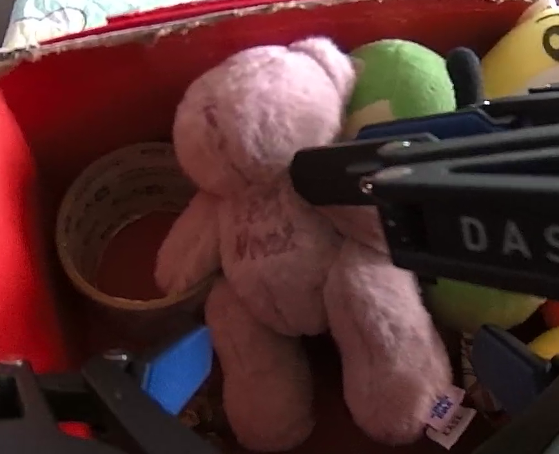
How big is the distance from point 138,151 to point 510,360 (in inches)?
7.05

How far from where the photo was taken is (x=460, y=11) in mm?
199

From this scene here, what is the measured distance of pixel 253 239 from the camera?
0.552ft

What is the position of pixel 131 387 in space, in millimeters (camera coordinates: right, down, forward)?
(-30, 31, 87)

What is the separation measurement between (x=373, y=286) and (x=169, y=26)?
0.119m

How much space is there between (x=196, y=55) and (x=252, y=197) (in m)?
0.064

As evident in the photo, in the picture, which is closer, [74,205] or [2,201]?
[2,201]

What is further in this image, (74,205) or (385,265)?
(74,205)

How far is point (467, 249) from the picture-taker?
2.94 inches

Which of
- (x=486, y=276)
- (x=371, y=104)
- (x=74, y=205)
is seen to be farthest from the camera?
(x=74, y=205)

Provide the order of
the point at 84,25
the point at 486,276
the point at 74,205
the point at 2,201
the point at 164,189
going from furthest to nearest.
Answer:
the point at 84,25
the point at 164,189
the point at 74,205
the point at 2,201
the point at 486,276

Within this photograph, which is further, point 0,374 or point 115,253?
point 115,253

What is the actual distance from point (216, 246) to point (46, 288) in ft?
0.240

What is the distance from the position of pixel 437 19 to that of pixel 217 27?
4.07 inches

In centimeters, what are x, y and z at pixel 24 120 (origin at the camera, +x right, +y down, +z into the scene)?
(-10.9, -4.3, 17.9)

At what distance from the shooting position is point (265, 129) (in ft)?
0.510

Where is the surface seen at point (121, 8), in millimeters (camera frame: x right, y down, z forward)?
(-138, -180, 358)

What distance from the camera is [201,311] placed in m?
0.195

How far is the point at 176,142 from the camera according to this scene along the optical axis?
0.554ft

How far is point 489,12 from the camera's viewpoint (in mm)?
204

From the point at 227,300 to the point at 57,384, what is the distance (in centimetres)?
9.6

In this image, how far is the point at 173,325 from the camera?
0.647 feet

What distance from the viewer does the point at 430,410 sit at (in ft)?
0.499
